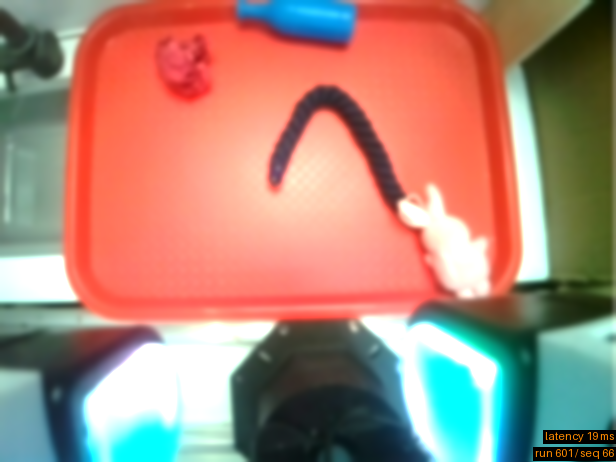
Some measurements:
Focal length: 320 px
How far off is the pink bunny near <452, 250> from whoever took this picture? approx. 11.3 inches
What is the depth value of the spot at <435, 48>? approx. 13.0 inches
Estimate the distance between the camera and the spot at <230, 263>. approx. 12.2 inches
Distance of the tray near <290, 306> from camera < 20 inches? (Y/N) Y
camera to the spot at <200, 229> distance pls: approx. 12.3 inches
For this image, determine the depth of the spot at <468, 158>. approx. 12.6 inches
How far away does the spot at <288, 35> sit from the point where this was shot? approx. 12.9 inches
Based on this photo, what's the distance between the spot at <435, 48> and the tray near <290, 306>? approx. 12.3 inches
